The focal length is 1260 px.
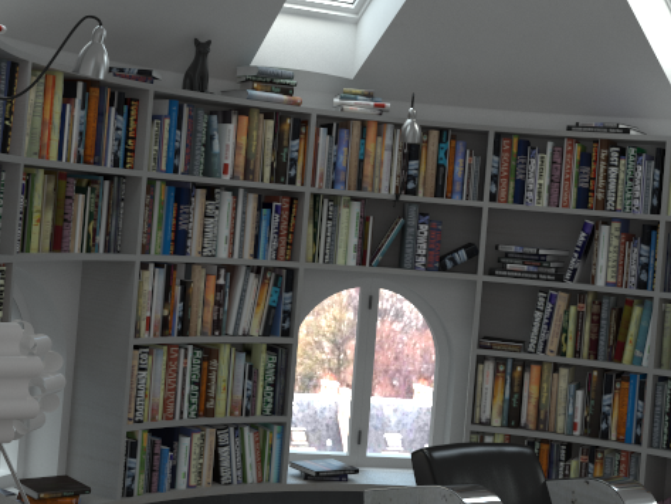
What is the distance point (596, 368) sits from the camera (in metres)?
6.32

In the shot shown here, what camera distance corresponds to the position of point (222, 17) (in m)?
5.93

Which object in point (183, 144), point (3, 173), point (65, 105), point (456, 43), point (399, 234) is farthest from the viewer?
point (399, 234)

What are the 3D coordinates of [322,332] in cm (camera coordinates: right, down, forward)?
(-32, 211, 3296)

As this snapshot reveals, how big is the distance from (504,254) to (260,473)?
1.73 meters

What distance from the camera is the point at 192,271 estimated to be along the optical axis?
6.03 metres

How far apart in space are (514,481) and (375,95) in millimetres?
2653

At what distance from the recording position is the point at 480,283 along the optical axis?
6451 millimetres

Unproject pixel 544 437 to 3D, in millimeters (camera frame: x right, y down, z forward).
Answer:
(1065, 948, 6398)

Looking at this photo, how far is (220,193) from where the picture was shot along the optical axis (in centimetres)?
616

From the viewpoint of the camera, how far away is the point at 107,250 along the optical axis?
5656mm

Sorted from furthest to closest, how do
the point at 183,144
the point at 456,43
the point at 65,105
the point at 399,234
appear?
the point at 399,234, the point at 456,43, the point at 183,144, the point at 65,105

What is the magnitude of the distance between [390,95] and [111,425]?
2282mm

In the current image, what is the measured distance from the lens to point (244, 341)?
20.3ft

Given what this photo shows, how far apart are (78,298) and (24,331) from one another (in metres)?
2.78

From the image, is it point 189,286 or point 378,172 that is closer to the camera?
point 189,286

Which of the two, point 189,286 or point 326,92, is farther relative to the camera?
point 326,92

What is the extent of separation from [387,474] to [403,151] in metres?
1.73

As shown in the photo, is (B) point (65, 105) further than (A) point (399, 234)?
No

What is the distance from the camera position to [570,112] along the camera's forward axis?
6673mm

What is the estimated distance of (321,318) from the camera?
33.0 m

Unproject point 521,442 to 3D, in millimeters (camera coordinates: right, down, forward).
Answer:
(998, 1020, 6738)

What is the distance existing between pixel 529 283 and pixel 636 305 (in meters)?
0.55
